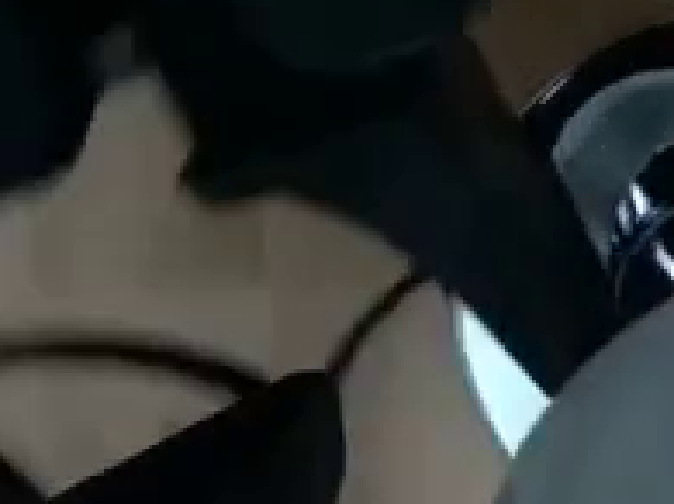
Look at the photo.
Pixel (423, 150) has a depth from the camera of 4.8 inches.
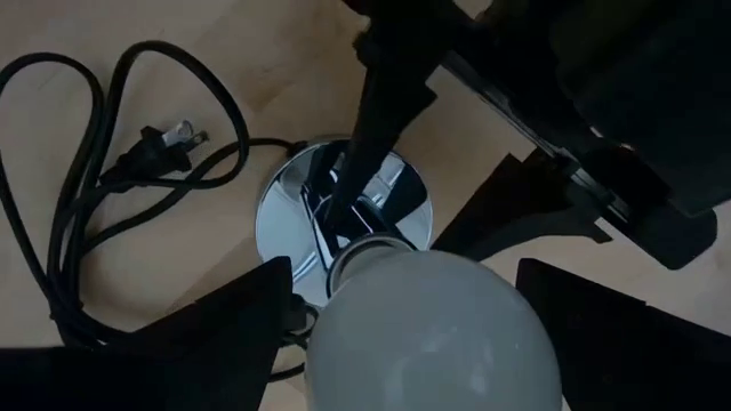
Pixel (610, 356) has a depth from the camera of 2.8 inches.
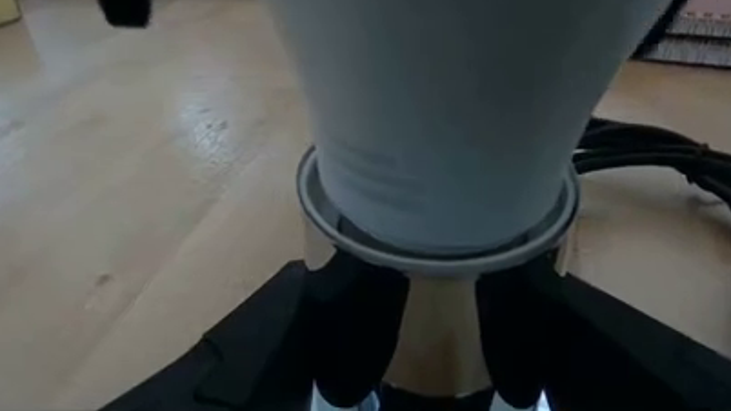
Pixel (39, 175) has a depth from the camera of 9.5 inches.
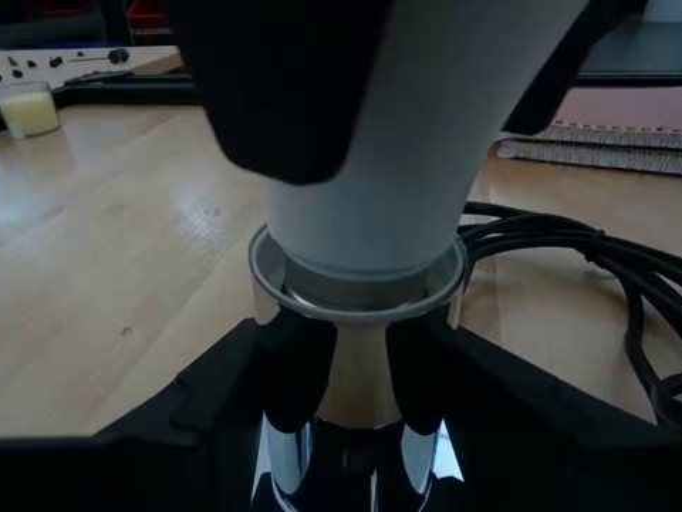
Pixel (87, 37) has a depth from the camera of 106.4 inches.
